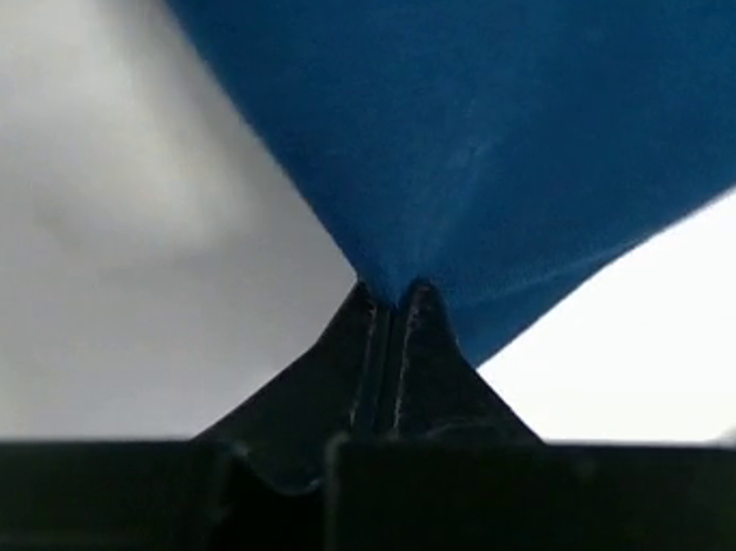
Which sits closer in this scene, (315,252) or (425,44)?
(425,44)

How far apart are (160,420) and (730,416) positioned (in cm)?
23.3

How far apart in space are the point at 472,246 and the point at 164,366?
69 mm

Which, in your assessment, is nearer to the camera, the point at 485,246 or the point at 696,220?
the point at 485,246

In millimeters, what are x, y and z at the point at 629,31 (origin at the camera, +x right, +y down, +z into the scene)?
(59, -55, 182)

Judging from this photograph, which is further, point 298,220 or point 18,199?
point 298,220

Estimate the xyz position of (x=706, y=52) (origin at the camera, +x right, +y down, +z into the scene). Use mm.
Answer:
(81, -53, 193)

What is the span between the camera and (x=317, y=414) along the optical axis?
0.089 m

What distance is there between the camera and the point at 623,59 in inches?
7.24

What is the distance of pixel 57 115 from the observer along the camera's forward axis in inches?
5.63

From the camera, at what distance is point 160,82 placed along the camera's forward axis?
0.148 meters

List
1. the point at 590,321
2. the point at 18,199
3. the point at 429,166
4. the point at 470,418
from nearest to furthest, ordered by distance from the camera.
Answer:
the point at 470,418 < the point at 18,199 < the point at 429,166 < the point at 590,321

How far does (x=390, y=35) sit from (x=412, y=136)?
20mm

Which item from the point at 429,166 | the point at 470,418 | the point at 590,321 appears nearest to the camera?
the point at 470,418

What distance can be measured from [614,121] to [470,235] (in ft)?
0.149

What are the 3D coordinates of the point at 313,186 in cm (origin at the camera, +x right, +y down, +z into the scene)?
(-1.0, -1.7, 16.3)

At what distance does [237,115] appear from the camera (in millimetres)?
159

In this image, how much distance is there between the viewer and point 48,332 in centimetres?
16.3

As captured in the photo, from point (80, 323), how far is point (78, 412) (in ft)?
0.069

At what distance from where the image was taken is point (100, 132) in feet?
0.485

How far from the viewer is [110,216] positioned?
0.515 feet

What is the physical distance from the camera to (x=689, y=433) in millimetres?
315

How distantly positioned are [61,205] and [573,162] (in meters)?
0.106
